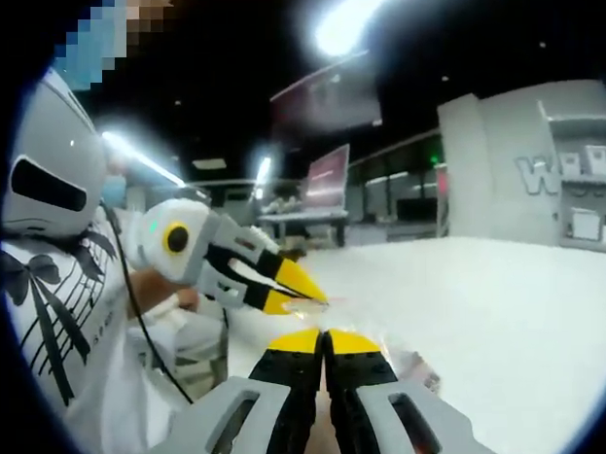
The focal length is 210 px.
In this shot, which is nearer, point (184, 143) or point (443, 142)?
point (443, 142)

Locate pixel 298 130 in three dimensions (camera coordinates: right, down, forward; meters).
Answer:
(-0.027, -0.431, 0.851)

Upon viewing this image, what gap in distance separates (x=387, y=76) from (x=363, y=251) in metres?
2.978

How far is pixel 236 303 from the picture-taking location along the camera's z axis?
17.5 cm

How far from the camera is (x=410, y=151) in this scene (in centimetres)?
364.2

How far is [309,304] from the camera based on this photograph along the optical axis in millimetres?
159

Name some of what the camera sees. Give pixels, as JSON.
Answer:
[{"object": "bag", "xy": [355, 322]}, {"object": "grey wall panel", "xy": [538, 173]}]

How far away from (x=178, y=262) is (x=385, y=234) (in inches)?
94.75

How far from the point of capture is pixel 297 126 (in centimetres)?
85.4

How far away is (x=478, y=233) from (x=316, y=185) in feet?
9.116

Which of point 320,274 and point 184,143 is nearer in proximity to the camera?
point 320,274

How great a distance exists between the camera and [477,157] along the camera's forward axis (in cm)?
209.5

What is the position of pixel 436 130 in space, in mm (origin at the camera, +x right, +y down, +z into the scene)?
(2483, -1881, 3004)

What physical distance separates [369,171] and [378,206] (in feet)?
2.944

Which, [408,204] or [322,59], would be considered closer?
[322,59]

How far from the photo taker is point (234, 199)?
4995 mm

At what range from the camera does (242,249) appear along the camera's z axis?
0.599 feet

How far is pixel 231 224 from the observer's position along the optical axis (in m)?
0.193
